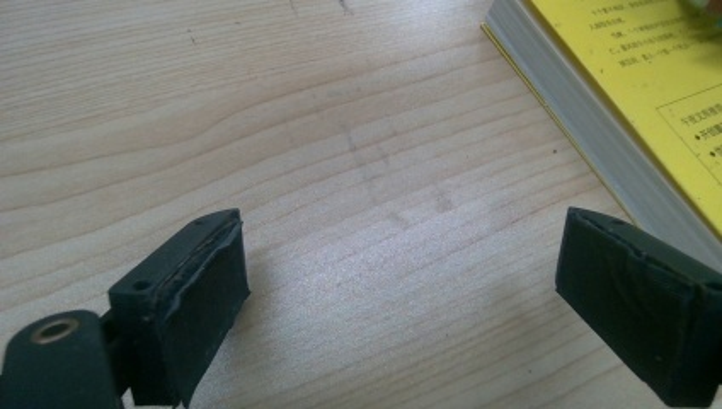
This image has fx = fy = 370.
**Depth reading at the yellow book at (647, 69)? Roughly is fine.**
12 centimeters

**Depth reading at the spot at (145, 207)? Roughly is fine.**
12 centimeters

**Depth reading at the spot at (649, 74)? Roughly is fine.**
12 centimeters

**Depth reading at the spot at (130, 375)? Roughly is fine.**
6 centimeters

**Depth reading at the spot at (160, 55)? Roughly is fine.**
14 centimeters

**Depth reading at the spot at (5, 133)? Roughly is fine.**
12 centimeters

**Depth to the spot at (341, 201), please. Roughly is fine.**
12 centimeters

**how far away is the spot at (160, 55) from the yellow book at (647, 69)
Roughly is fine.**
17 centimeters

